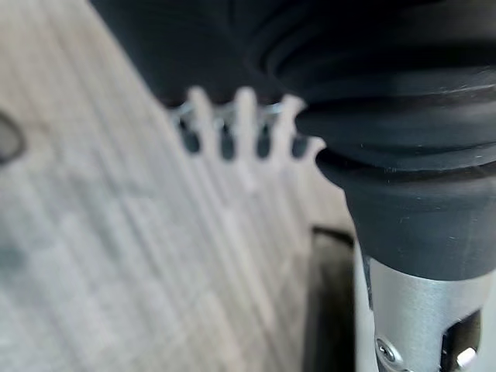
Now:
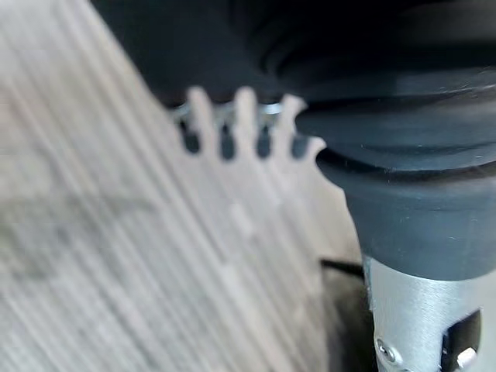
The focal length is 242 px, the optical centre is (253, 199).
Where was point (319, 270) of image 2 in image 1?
[310, 234]
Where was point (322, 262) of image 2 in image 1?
[314, 228]
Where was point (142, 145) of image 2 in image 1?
hidden
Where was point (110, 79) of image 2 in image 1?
hidden
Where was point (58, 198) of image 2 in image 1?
[94, 122]
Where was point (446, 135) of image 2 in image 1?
on the gripper
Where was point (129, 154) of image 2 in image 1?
hidden
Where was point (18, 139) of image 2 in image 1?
[65, 66]
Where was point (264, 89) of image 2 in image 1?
on the gripper
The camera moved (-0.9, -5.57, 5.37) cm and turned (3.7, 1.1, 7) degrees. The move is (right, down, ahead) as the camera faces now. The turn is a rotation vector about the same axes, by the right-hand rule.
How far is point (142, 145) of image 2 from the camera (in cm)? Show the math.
Same point in image 1: hidden, so can't triangulate
Depth ≈ 36.6 cm
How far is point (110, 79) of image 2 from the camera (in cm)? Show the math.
Same point in image 1: hidden, so can't triangulate
Depth ≈ 35.3 cm
